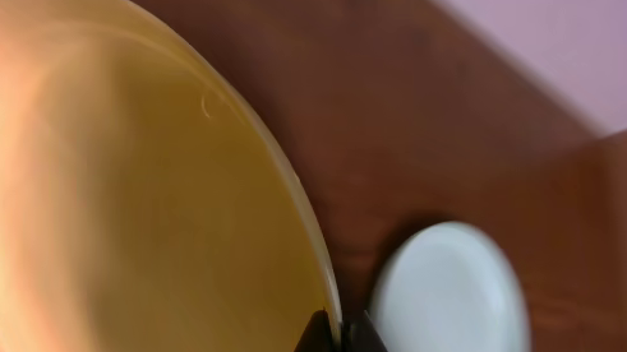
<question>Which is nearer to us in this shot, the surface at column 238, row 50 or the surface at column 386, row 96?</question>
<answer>the surface at column 238, row 50</answer>
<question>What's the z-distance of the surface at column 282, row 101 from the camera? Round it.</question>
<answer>~33 cm</answer>
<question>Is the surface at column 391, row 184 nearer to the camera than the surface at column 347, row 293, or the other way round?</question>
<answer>the surface at column 347, row 293</answer>
